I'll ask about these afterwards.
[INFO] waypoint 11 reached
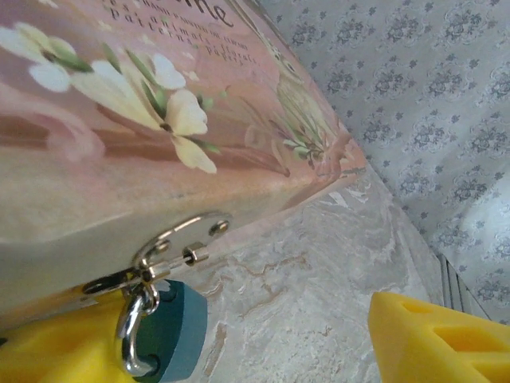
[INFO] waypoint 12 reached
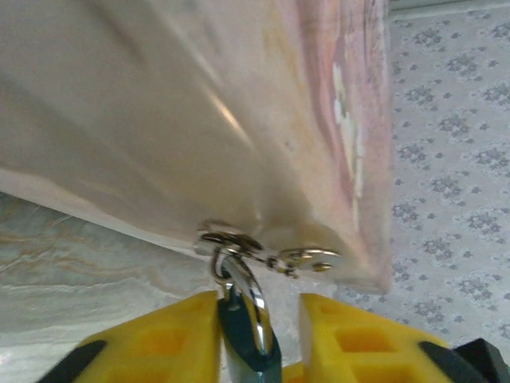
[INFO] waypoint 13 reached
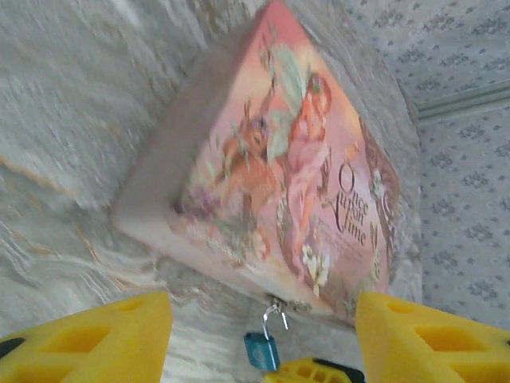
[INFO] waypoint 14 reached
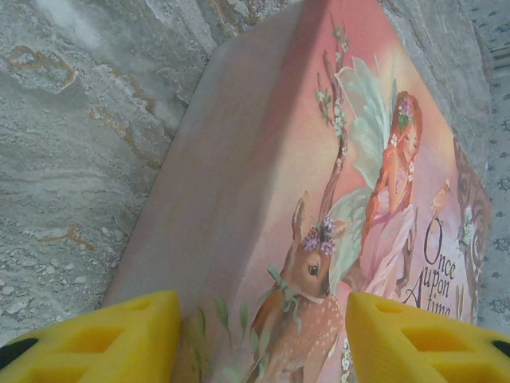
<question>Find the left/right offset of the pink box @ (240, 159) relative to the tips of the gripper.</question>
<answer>Should be 0.8 centimeters left.</answer>
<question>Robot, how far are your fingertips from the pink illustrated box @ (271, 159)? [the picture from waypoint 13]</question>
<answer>Approximately 11.3 centimeters.</answer>
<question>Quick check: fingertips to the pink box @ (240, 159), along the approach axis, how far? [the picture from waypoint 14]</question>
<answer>I'd say 3.1 centimeters.</answer>
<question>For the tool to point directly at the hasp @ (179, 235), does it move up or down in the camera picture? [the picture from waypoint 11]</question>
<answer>It has to go up to point at the hasp @ (179, 235).</answer>
